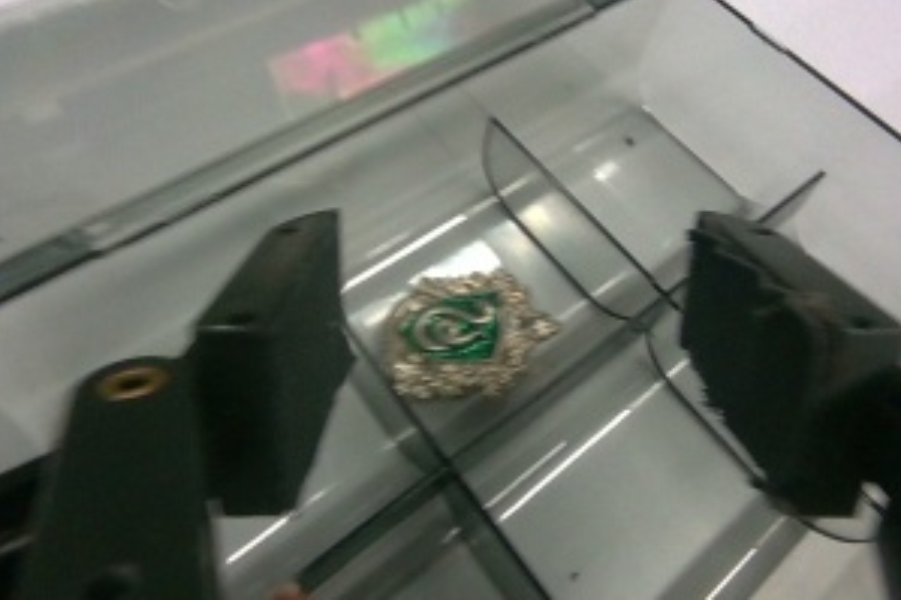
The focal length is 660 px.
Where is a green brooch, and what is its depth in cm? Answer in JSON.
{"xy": [465, 324], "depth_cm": 14.6}
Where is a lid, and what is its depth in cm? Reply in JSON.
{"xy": [79, 110], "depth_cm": 18.1}
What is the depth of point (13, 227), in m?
0.160
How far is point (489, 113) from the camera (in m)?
0.171
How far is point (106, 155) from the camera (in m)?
0.174
